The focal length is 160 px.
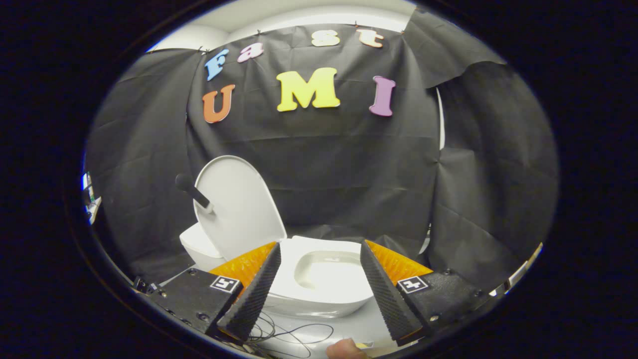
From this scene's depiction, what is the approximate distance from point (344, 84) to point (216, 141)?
3.380ft

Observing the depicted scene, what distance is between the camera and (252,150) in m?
1.007

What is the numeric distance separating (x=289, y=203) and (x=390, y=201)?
715mm

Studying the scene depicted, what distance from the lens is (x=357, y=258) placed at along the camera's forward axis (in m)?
0.562

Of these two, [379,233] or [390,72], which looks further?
[379,233]

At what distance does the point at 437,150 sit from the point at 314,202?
36.63 inches

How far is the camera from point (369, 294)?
1.152 ft

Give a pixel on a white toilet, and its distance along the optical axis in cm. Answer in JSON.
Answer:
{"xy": [319, 294], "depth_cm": 36.2}

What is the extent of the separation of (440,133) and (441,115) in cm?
14.1

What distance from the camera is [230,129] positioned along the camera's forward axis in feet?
3.156

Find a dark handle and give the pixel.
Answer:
(193,192)

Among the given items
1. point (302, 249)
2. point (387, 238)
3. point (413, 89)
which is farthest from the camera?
point (387, 238)

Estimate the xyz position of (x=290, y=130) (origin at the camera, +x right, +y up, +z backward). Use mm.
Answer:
(-208, 366, -944)

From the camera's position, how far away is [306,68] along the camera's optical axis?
78.2 centimetres

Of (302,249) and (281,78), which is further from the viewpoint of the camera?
(281,78)

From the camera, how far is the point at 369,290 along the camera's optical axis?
37.2 cm

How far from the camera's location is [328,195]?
109.3 cm

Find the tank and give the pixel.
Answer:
[199, 249]

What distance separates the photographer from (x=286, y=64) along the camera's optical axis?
0.778 m

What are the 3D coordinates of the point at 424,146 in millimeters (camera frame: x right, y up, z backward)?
(631, 255, -833)
